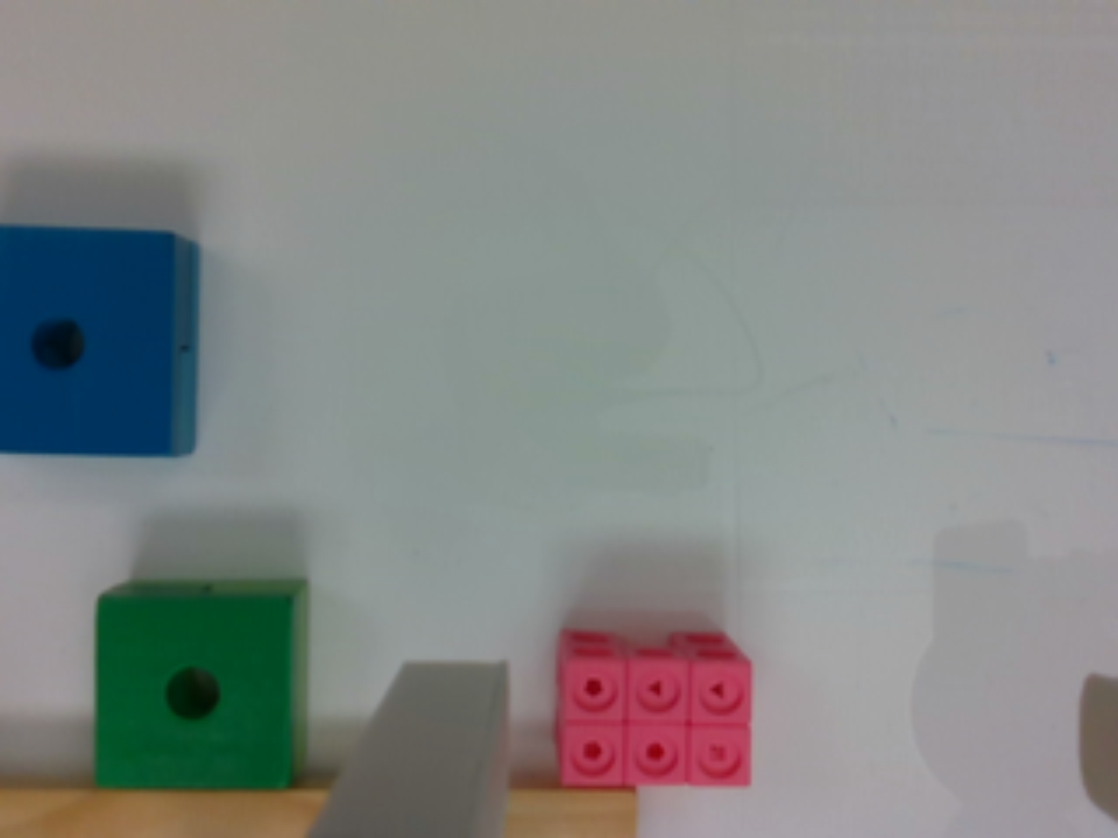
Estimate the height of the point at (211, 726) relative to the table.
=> 2.8 centimeters
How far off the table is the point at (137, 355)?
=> 2.7 centimeters
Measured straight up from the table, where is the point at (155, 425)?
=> 2.6 centimeters
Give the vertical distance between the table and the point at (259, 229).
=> 0.0 centimeters
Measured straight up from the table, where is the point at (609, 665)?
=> 3.7 centimeters
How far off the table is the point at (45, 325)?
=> 2.5 centimeters
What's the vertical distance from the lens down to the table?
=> 36.7 centimeters
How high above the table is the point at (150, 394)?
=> 2.6 centimeters
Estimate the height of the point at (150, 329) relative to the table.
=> 2.7 centimeters
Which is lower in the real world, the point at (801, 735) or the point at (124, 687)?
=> the point at (801, 735)
